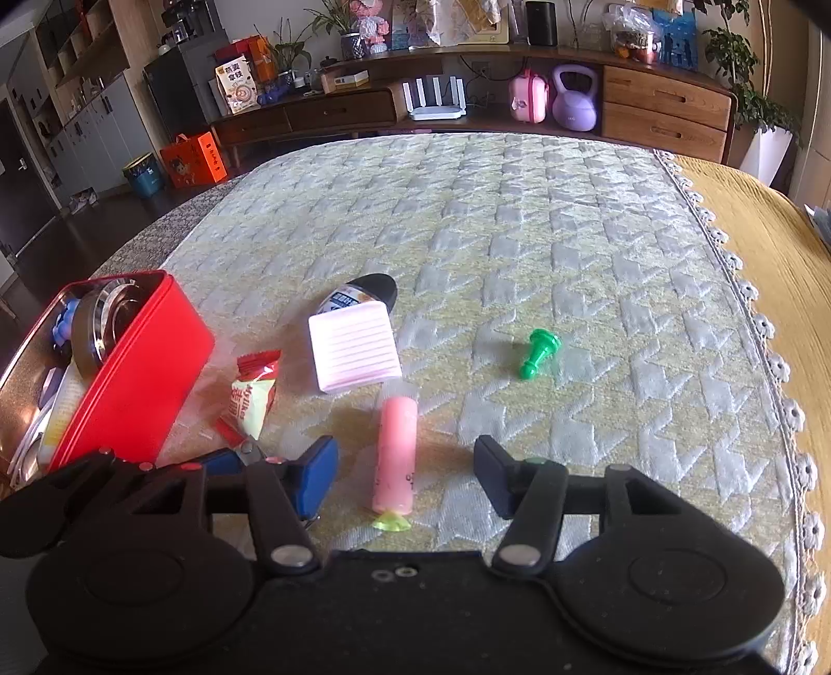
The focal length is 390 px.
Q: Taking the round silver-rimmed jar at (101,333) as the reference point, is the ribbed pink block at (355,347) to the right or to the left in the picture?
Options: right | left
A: right
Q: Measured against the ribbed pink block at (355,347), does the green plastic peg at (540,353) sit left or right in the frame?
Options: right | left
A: right
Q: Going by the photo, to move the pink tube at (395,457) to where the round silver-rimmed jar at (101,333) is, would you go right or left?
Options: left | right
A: left
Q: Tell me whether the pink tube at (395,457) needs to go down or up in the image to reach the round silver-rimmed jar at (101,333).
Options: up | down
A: up
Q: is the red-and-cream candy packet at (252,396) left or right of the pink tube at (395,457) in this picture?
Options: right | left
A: left
